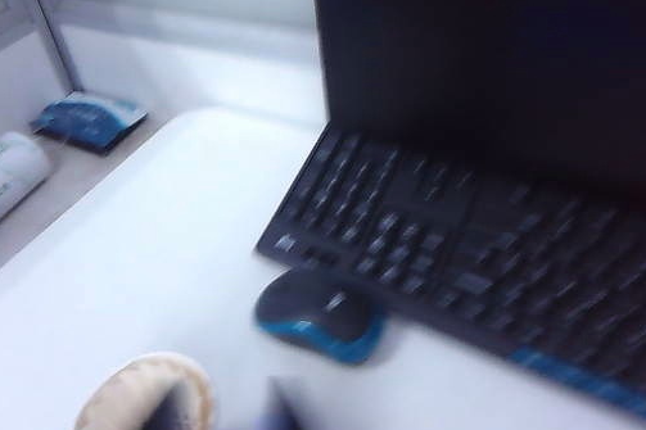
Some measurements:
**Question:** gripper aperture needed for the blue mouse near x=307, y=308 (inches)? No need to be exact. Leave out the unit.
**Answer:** 2

